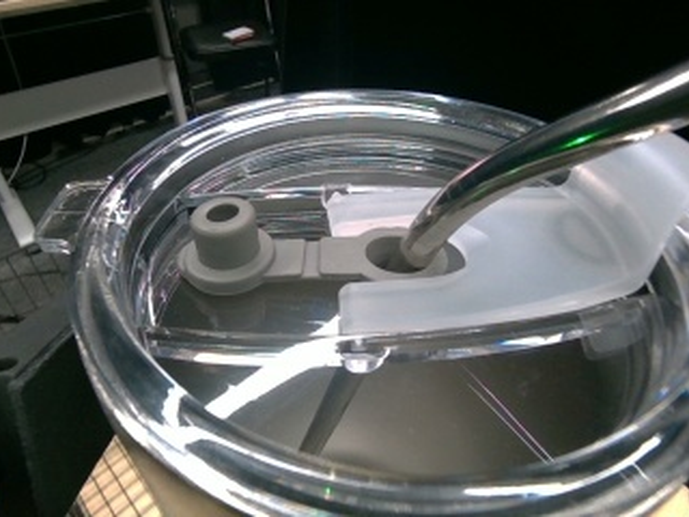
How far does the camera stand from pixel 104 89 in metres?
1.828

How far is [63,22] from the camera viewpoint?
1674 millimetres

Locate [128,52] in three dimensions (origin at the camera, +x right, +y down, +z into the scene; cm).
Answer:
(-89.4, -84.9, 188.7)

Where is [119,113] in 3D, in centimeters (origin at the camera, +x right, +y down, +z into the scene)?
(-102.7, -66.3, 208.6)

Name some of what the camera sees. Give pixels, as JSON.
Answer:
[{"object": "polished metal straw", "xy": [569, 123]}]

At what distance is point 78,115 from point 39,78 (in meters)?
0.174

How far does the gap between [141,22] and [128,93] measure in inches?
11.36

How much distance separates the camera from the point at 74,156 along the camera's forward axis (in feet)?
6.617

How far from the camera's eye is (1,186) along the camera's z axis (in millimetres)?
1677

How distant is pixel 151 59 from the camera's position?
1941mm

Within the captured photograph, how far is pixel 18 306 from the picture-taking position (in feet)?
4.443

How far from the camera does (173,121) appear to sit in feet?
7.327

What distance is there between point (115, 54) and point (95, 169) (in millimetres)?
471

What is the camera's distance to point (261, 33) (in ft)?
6.918
